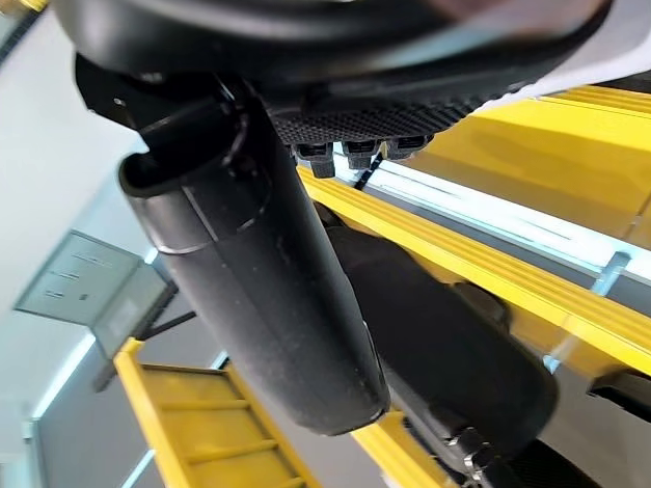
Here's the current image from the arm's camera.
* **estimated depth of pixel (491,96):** 2.4 inches.
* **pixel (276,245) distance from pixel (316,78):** 1.3 inches.
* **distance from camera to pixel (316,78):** 2.3 inches.
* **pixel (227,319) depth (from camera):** 2.8 inches.
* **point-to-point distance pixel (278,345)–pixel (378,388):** 1.6 inches.
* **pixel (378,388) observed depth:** 3.9 inches.
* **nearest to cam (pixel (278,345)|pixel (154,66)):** Pixel (154,66).
